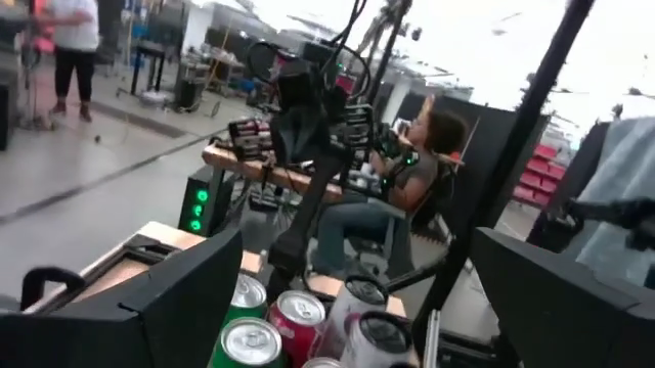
To slide the green can at (249, 296) horizontally in the image until it touches the white can at (362, 296), which way does the green can at (249, 296) move, left or right?
Right
Seen from the camera, in which direction would pushing the white can at (362, 296) sideways first bring it nearer to the green can at (249, 296): right or left?
Left
